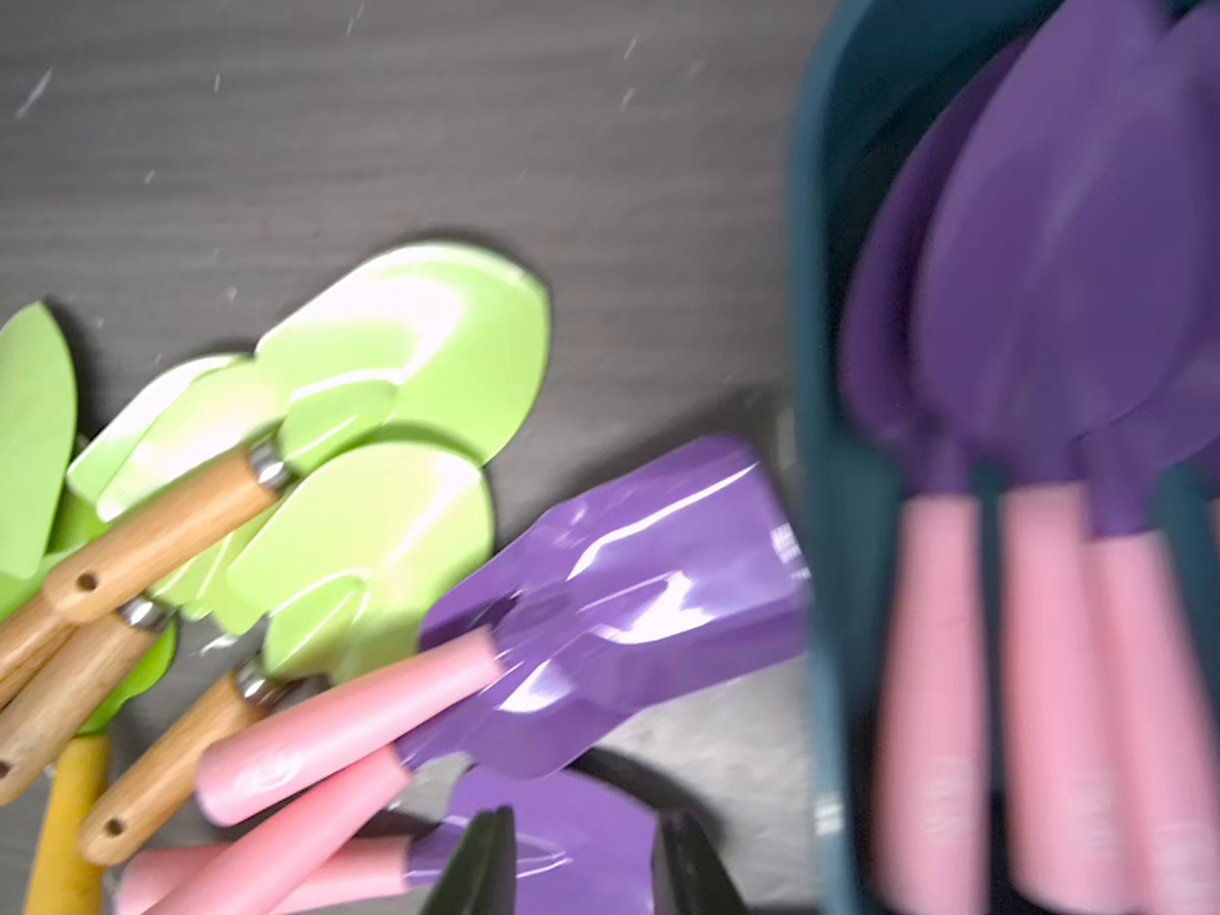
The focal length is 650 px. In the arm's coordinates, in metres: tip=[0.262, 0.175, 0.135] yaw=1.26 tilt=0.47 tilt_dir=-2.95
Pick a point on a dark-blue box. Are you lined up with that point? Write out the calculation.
Dark-blue box: at (808, 343)
Where the gripper would land: (683, 630)
Gap right in the image: about 0.031 m
Gap up in the image: about 0.074 m
Image right, in the arm's axes = (cos(yaw), sin(yaw)) = (cos(1.26), sin(1.26)) = (0.306, 0.952)
Image up, in the arm's axes = (-sin(yaw), cos(yaw)) = (-0.952, 0.306)
Move = gap right * image right + gap up * image up = 0.031 * (0.306, 0.952) + 0.074 * (-0.952, 0.306) = (-0.061, 0.052) m
Target = tip + move = (0.262, 0.175) + (-0.061, 0.052) = (0.201, 0.227) m
Length of the move = sqrt((-0.061)^2 + 0.052^2) = 0.080 m
Lined up (within 0.02 m)? 0.080 >= 0.02, so no
